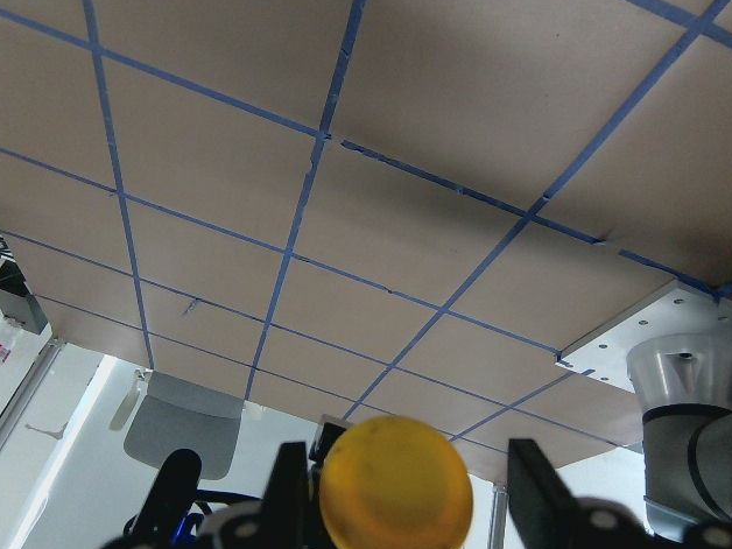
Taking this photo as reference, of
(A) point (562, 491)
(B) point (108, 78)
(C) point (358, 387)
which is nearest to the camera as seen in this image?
(A) point (562, 491)

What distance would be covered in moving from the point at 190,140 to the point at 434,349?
1.658 ft

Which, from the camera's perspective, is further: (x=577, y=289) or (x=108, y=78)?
(x=577, y=289)

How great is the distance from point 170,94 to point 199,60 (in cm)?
6.7

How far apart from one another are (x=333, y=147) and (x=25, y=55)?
339mm

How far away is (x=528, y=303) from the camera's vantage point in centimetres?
72.6

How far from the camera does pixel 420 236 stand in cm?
65.9

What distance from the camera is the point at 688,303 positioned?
632mm

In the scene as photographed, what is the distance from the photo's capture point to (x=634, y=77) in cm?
42.9

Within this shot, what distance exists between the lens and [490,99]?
477 mm

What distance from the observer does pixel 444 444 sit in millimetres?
147

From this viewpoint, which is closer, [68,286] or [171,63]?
[171,63]

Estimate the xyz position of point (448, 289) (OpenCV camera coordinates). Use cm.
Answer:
(11.4, 2.1, 74.4)

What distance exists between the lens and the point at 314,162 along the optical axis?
59.8cm

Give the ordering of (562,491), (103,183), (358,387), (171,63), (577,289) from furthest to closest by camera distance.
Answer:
1. (358,387)
2. (103,183)
3. (577,289)
4. (171,63)
5. (562,491)

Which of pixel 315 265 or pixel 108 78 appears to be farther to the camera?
pixel 315 265

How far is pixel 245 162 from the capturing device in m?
0.624

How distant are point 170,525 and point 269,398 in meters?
1.048

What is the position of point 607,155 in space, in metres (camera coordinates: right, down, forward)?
(0.224, -0.110, 0.497)

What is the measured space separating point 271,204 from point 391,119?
0.220 meters

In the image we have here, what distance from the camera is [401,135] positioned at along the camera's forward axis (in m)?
0.536

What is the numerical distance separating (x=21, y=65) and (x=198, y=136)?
0.197m

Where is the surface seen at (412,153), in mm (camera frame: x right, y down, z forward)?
(47, -125, 552)
